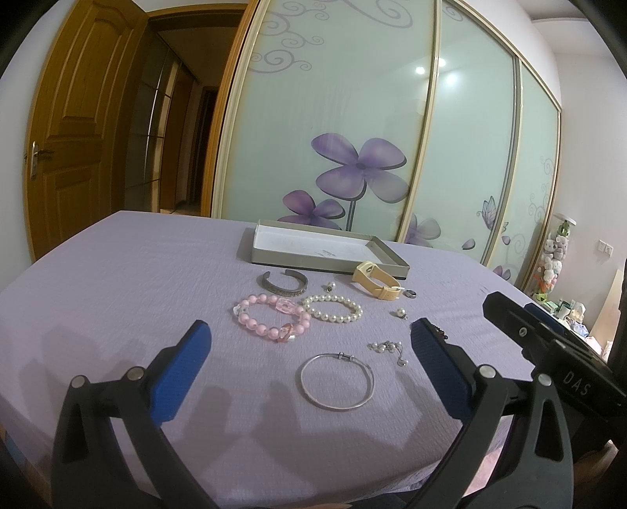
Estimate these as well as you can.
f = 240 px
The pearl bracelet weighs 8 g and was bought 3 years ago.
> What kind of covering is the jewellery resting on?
A pale lavender cloth
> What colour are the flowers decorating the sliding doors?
Purple
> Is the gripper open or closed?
The gripper is open.
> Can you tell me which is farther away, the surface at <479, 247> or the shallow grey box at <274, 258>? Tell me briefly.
I'd go with the surface at <479, 247>.
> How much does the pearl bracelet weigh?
The pearl bracelet weighs 8 g.
